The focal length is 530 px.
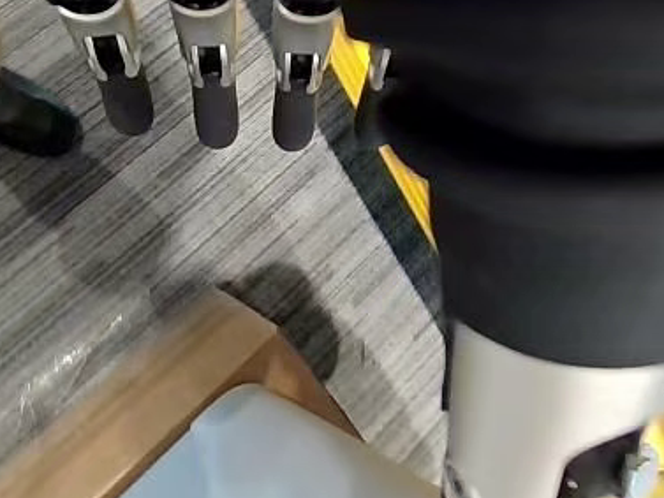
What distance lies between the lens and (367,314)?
2.211 feet

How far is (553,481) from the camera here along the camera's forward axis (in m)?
0.097

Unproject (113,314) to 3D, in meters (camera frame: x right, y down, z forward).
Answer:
(-0.230, 0.068, 0.542)

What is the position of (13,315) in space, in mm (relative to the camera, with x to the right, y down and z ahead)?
(-325, 68, 516)

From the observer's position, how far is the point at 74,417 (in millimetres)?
529

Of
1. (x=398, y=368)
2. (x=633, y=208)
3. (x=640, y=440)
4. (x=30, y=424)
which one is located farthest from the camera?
(x=398, y=368)

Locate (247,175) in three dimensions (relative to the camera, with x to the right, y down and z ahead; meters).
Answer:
(-0.095, -0.083, 0.593)

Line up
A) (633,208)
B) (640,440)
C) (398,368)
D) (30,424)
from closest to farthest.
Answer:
1. (633,208)
2. (640,440)
3. (30,424)
4. (398,368)

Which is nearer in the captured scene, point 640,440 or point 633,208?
point 633,208

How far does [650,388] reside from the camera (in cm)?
8.2

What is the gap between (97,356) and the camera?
53.5cm

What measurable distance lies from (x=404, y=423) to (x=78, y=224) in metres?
0.482

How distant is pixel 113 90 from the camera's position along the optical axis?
149 mm

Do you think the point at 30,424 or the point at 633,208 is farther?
the point at 30,424

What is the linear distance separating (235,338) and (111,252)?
159 mm

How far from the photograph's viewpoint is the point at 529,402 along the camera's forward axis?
8.6 cm

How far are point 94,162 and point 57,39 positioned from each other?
4.88 inches

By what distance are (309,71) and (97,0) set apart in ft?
0.185

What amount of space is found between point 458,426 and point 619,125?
0.062 meters

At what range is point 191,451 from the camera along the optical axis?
481 mm

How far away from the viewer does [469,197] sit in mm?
71

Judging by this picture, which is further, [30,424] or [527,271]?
[30,424]
